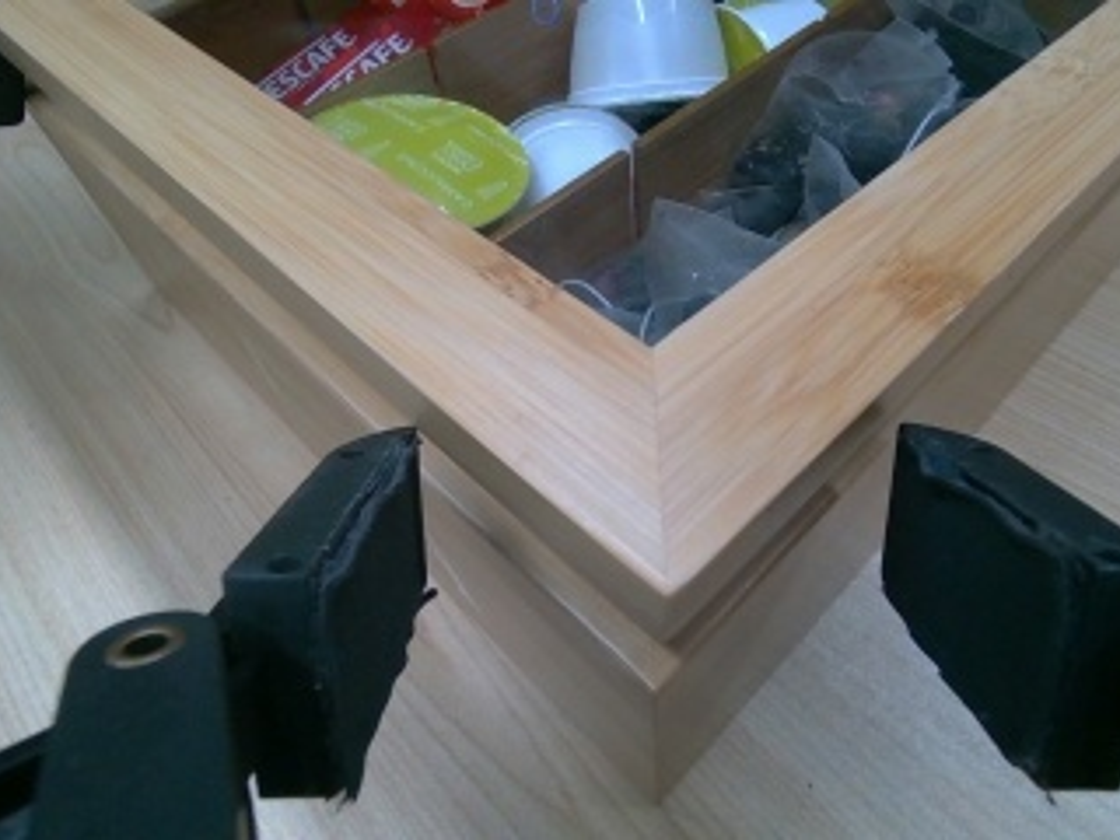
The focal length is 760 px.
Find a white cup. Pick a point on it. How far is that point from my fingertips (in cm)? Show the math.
Where the fingertips would meet: at (650, 464), depth ≈ 11.2 cm
White cup: at (645, 43), depth ≈ 19.7 cm
Ahead = object depth − fingertip depth = 19.7 − 11.2 = 8.5 cm
Right of the fingertips ≈ 0.6 cm
Down from the fingertips ≈ -10.4 cm
Straight-line distance = √(ahead² + right² + down²) = √(8.5² + 0.6² + (-10.4)²) = 13.4 cm
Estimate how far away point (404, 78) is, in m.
0.190
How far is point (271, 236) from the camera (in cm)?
10.6
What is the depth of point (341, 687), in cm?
6.7
